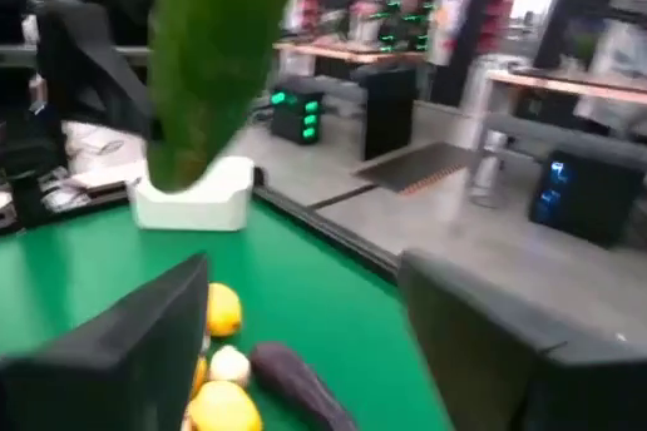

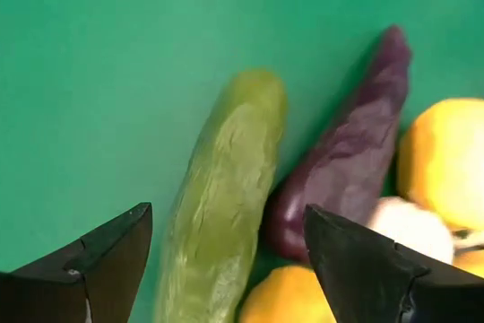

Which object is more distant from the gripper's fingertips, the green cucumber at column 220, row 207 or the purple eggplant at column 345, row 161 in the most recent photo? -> purple eggplant
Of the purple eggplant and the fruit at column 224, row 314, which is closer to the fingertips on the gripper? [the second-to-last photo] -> purple eggplant
